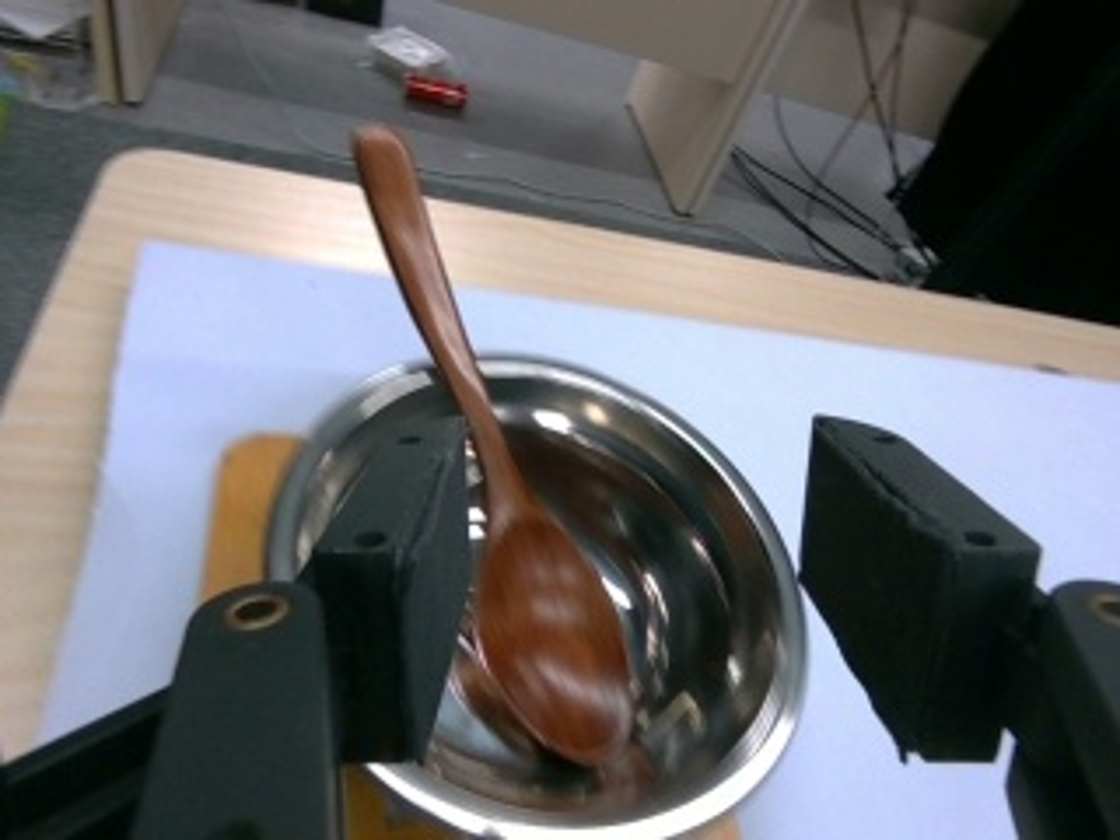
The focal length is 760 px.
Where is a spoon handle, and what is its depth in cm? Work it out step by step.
Location: (383, 162)
Opposite edges: (371, 128), (499, 494)
Span in the image = sqrt((499 - 371)^2 + (494 - 128)^2) = 388 px
Real span: about 11.1 cm
Distance = focal length * real span / span in the image = 760 * 11.1 / 388 = 21.7 cm
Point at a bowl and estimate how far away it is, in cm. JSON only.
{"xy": [656, 505], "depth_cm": 23.5}
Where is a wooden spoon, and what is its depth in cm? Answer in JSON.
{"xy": [547, 635], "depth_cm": 20.0}
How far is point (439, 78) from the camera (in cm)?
190.9
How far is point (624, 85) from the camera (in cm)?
230.3
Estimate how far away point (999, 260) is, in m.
1.525
